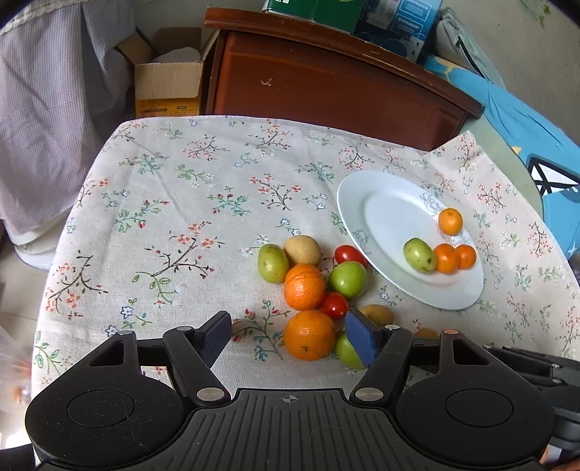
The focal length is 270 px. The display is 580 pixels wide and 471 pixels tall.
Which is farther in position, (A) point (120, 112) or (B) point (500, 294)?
(A) point (120, 112)

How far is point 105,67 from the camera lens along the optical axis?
0.905ft

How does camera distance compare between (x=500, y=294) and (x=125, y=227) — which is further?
(x=500, y=294)

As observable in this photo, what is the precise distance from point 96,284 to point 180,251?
7.2 centimetres

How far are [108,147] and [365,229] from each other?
308 millimetres

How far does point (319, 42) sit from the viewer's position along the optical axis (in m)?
0.263

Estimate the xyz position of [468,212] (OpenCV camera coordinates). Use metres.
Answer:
(0.294, -0.063, 0.376)

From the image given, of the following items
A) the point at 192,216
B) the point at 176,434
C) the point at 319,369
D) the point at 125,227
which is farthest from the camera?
the point at 192,216

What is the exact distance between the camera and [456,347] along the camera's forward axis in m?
0.079

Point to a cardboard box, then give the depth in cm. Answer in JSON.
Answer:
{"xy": [168, 86], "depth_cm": 37.3}

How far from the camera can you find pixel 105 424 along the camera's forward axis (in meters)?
0.041

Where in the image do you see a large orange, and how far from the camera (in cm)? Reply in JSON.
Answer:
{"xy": [309, 339], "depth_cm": 15.3}

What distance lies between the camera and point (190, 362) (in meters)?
0.075

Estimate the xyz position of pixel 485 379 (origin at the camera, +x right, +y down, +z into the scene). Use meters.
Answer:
(0.056, 0.037, 0.056)

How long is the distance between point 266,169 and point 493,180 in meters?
0.376

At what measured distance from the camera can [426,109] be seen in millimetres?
374

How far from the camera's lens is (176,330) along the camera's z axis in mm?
97

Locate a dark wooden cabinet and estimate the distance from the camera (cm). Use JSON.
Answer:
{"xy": [326, 83], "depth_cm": 32.5}

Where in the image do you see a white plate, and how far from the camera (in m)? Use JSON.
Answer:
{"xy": [384, 209], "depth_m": 0.299}

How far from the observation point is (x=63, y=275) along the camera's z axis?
147 millimetres

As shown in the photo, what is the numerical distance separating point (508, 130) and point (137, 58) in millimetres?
686
